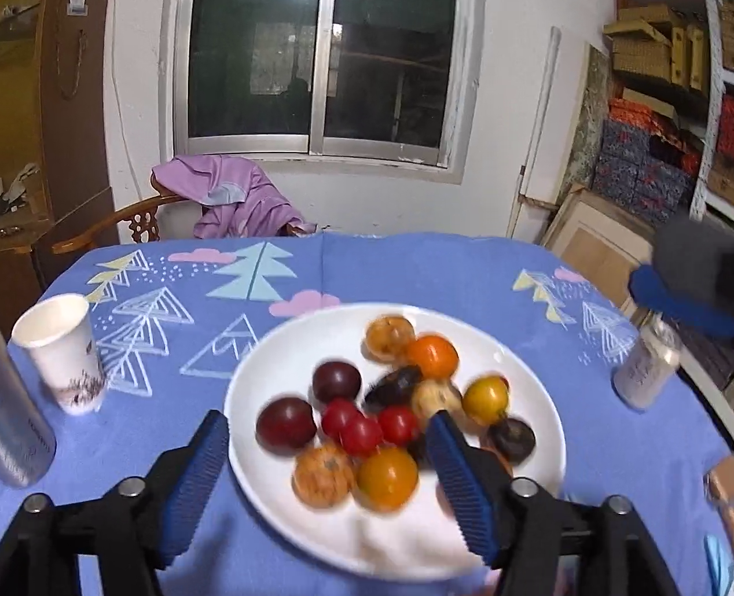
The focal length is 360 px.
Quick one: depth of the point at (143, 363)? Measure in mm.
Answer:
279 mm.
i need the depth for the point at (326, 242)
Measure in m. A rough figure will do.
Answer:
0.52 m.
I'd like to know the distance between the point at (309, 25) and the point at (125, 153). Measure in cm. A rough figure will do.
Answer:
84 cm.
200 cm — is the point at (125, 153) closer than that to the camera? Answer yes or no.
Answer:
Yes.
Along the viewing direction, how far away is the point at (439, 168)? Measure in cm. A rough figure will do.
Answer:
142 cm.
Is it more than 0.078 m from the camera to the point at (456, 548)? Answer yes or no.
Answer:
Yes.
